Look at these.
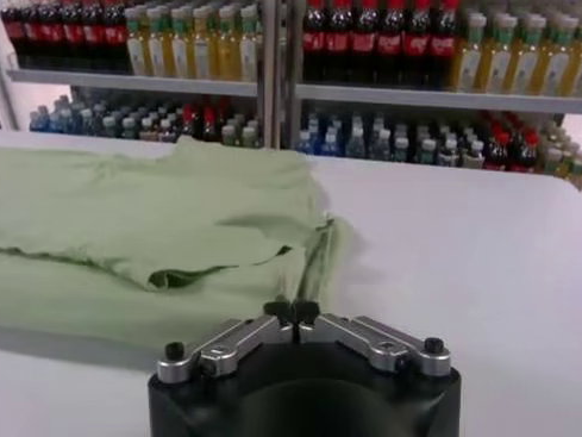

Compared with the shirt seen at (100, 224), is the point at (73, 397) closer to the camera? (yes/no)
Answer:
Yes.
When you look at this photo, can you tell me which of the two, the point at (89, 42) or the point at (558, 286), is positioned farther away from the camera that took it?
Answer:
The point at (89, 42).
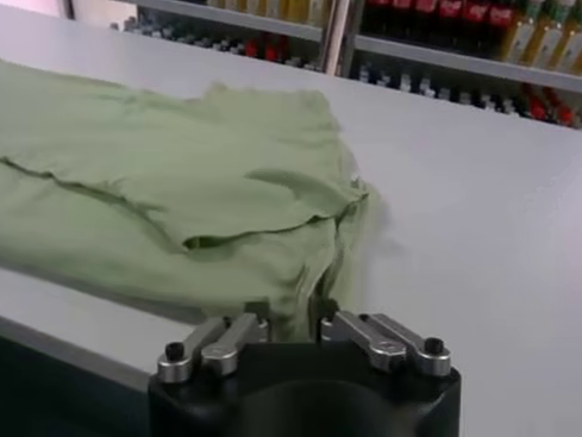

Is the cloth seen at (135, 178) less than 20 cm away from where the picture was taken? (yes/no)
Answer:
No.
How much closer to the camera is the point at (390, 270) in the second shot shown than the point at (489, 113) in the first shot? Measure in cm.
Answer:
97.5 cm.
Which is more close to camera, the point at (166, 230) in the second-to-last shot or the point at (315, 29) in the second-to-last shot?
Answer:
The point at (166, 230) in the second-to-last shot.
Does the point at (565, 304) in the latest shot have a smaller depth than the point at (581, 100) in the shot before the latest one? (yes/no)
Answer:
Yes.
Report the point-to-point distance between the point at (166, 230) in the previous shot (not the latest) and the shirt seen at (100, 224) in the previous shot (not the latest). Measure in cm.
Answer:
6.3 cm.
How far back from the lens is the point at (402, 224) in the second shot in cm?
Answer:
36.5 cm.
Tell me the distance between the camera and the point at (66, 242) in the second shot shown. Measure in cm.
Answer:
28.3 cm.
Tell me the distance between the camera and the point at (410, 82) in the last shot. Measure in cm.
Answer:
133.3 cm.
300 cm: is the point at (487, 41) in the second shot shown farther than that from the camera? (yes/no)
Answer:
No.
